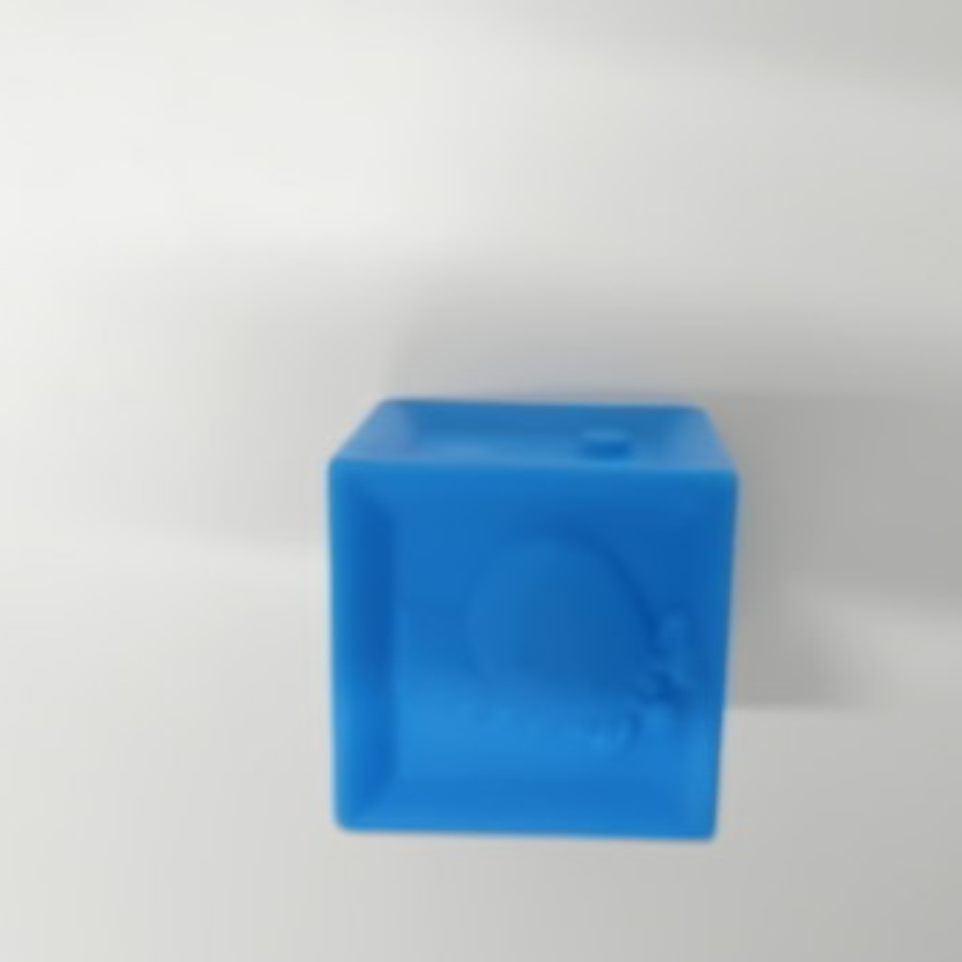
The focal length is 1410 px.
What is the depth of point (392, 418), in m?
0.22
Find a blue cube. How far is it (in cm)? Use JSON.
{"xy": [532, 557], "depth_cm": 18.9}
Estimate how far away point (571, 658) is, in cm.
19.3
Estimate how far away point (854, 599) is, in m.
0.24
